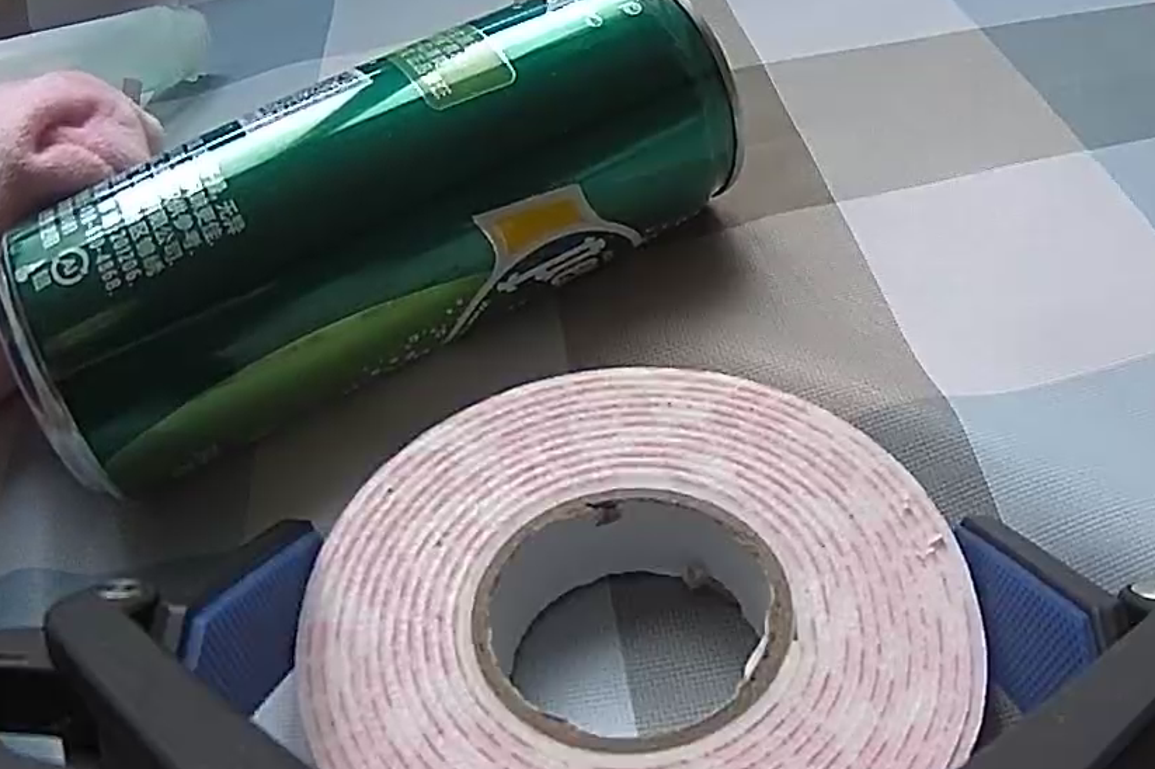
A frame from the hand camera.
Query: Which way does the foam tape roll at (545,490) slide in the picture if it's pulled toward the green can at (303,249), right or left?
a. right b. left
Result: b
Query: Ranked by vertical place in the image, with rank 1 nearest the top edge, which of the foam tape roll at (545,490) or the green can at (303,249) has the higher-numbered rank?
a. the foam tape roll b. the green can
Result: a
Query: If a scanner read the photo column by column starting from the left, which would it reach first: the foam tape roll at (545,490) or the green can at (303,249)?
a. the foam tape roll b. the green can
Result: b
